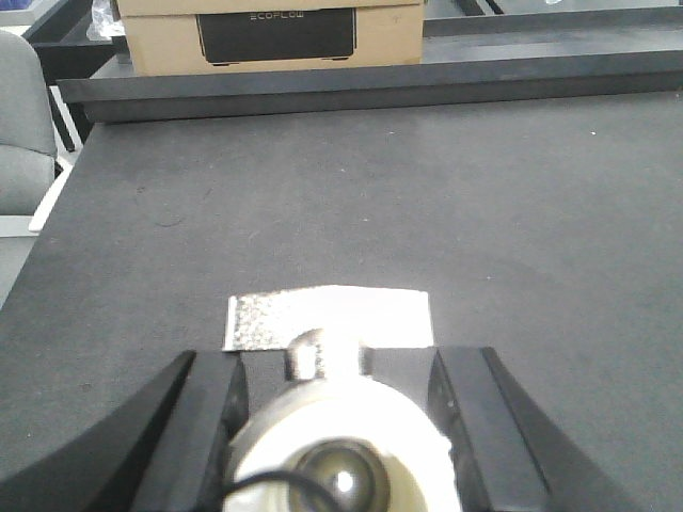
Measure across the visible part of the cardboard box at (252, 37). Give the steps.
Physical size ≈ 44.6 cm
Edges: (127, 37), (422, 37)
Size in the image = 422 - 127 = 295 px
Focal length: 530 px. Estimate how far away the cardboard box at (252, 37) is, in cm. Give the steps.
Distance = focal length * physical size / size in the image = 530 * 44.6 / 295 = 80.1 cm
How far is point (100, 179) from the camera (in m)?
0.78
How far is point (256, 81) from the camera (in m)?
0.84
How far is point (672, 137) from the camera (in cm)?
79.5
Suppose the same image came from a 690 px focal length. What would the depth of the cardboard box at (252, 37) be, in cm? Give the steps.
Distance = focal length * physical size / size in the image = 690 * 44.6 / 295 = 104.3 cm
